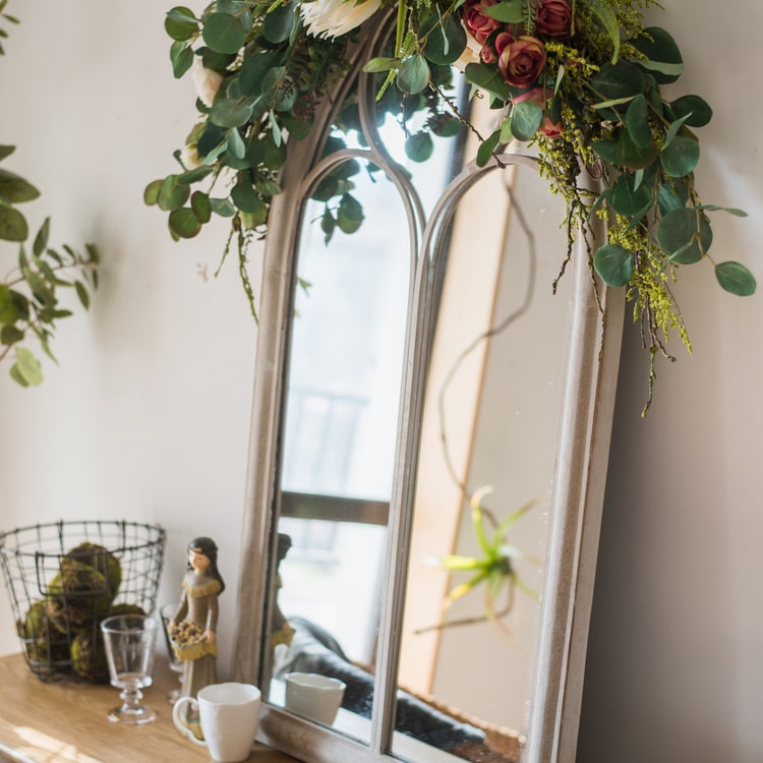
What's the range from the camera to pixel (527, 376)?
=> 1.20 metres
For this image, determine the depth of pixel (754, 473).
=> 1.13 metres
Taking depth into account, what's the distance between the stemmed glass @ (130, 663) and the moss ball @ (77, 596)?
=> 0.11 metres
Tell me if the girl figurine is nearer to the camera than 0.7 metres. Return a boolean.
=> False
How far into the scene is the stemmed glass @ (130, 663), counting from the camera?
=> 1.39 metres
